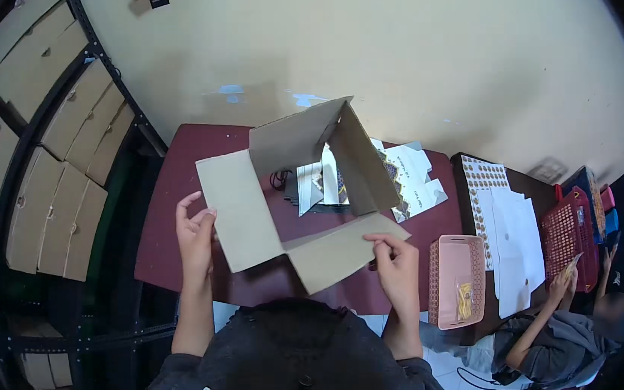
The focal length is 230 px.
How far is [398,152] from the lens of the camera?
86.6 cm

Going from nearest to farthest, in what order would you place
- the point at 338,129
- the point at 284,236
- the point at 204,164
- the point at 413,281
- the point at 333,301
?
the point at 413,281 → the point at 204,164 → the point at 338,129 → the point at 333,301 → the point at 284,236

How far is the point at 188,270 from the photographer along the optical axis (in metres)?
0.305

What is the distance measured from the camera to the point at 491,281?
2.121 feet

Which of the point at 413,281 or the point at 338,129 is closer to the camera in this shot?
the point at 413,281

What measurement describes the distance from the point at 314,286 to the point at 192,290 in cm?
19.1

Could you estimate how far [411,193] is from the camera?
80.9 cm

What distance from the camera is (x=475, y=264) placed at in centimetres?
69.0

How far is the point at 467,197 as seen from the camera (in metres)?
0.806

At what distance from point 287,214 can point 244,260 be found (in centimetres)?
44.2

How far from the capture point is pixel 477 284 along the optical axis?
0.654 metres

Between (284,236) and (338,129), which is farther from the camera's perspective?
(284,236)

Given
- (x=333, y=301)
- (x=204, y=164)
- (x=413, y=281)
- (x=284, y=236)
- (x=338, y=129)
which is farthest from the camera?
(x=284, y=236)

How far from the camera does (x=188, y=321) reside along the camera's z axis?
0.302m

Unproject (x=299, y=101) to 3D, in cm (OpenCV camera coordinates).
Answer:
(-3.9, -29.6, 69.2)

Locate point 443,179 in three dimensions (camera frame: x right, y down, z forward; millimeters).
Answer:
(544, -60, 843)

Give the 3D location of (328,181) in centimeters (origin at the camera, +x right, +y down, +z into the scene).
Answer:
(5.5, -4.5, 75.1)

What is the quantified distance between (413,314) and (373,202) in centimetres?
22.8

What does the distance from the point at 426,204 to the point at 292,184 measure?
50.1 centimetres

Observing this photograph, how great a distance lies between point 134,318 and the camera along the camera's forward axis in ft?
2.278

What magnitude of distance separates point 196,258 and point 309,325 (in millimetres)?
199

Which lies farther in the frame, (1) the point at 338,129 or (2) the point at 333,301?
(2) the point at 333,301

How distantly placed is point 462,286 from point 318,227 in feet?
1.941
